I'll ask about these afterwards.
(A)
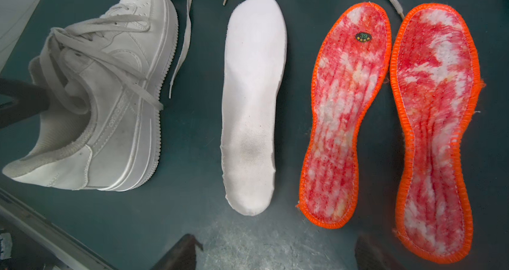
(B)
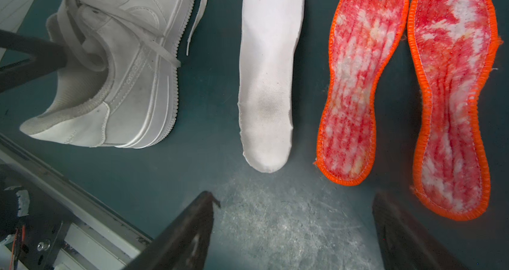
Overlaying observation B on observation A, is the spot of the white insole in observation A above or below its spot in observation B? below
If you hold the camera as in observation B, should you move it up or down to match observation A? up
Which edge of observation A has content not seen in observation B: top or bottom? top
